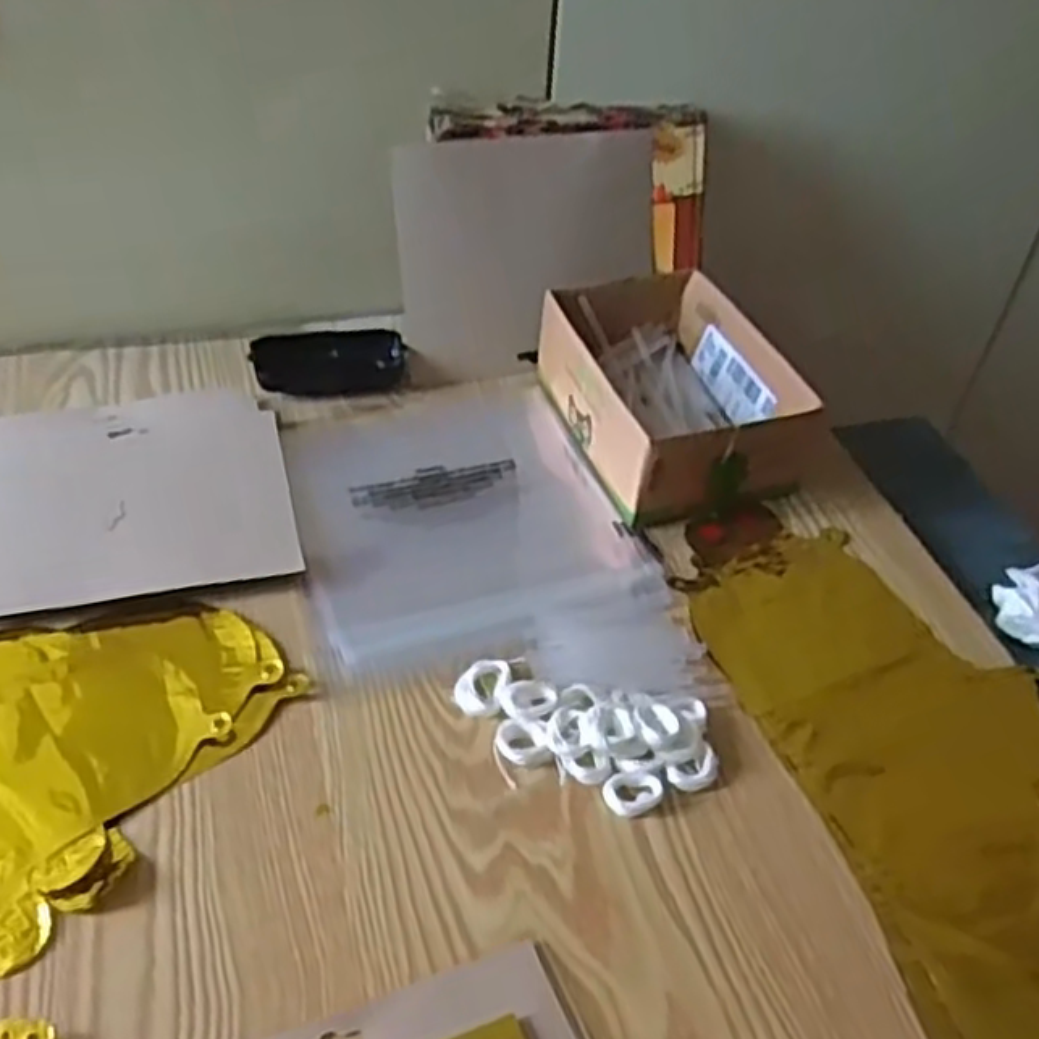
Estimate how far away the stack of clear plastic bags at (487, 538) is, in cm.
66.8
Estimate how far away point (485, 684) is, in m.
0.547
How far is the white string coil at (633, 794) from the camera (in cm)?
50.9
